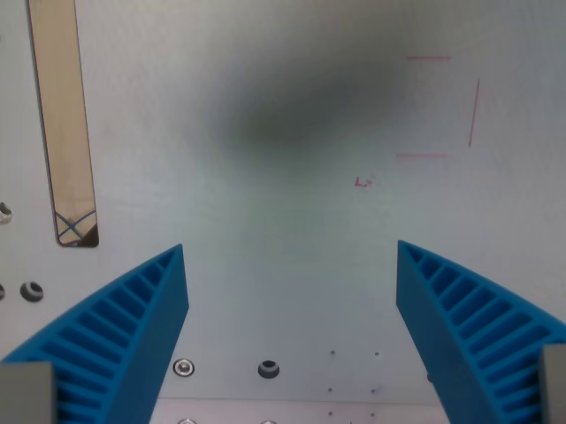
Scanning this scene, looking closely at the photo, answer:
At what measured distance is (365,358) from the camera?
0.441 metres

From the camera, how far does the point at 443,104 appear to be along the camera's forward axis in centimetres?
36.9

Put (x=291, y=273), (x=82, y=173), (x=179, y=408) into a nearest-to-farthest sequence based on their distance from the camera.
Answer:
(x=82, y=173), (x=291, y=273), (x=179, y=408)

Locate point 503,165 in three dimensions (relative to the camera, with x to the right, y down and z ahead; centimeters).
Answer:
(15.5, -3.7, 38.4)

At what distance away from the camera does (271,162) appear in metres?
0.383

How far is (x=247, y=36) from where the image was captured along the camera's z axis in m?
0.352

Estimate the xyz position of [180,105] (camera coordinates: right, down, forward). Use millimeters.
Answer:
(-72, -77, 368)

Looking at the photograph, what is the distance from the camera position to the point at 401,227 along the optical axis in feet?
1.315

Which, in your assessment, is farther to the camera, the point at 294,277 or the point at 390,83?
the point at 294,277

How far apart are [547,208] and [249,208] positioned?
21.9cm

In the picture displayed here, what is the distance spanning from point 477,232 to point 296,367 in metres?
0.181

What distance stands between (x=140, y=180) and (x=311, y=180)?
4.89 inches

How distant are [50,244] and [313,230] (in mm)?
198

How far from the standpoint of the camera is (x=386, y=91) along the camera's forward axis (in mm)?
365

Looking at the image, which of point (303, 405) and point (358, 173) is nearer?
point (358, 173)

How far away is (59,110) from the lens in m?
0.370

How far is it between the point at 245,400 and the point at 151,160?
0.717ft

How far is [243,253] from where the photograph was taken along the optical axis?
0.408m

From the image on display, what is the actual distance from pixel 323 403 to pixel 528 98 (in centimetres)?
28.8

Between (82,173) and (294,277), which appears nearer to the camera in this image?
(82,173)

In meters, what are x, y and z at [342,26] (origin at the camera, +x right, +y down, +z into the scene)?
(0.037, -0.125, 0.350)

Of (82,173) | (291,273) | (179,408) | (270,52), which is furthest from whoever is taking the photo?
(179,408)

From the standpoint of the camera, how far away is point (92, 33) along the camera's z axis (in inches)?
13.81
